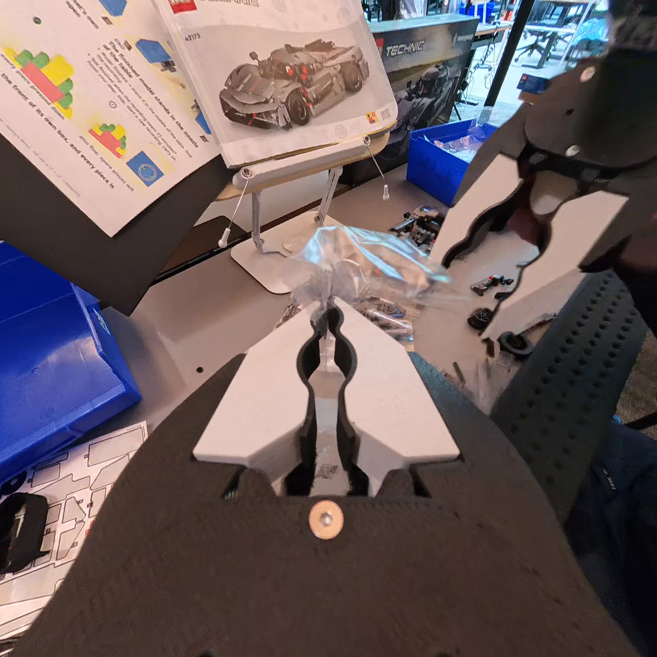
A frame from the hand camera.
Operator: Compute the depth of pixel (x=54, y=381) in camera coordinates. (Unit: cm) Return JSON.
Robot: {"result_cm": 35.5}
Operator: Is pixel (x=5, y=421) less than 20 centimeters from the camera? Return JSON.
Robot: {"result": false}
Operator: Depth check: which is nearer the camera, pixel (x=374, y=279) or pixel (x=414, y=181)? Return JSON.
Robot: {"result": "pixel (x=374, y=279)"}
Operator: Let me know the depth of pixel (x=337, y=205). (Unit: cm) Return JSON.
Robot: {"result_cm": 62.8}
